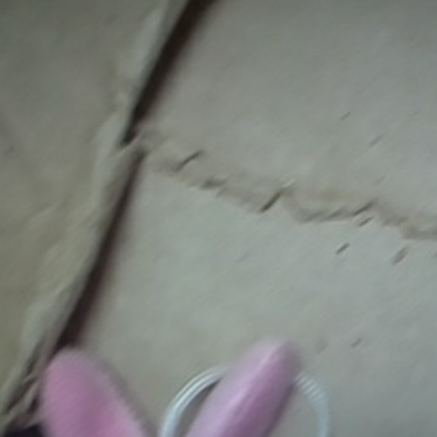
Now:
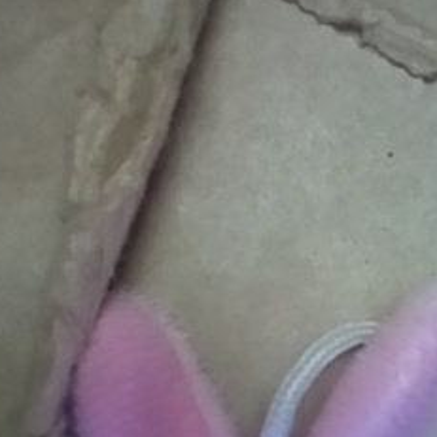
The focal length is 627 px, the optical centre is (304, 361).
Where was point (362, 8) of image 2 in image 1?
[218, 171]
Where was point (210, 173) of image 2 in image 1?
[137, 282]
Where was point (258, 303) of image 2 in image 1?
[170, 357]
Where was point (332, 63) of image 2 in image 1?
[204, 207]
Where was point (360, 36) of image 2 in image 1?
[217, 189]
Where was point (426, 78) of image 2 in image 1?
[261, 208]
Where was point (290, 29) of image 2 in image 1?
[178, 190]
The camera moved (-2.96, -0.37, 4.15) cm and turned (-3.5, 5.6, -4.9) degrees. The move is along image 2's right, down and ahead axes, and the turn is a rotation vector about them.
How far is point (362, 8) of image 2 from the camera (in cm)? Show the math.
Match in image 1: (218, 171)
Lens distortion: too large to triangulate
Depth by eye: about 6.8 cm
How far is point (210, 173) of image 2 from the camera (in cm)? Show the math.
Match in image 1: (137, 282)
Lens distortion: small
With the camera's turn undone = (137, 282) rotated by (3.5, -5.6, 4.9) degrees = (77, 222)
Parallax in x = 77 - 210 = -133 px
Pixels from centre = 77 - 304 = -227 px
Depth = (focal length * move right - pixels from centre * move ahead) / parallax = (627 * (-2.96) - (-227) * 4.15) / (-133) = (-1855.92 - (-942.05)) / (-133) = -913.87 / (-133) = 6.9 cm
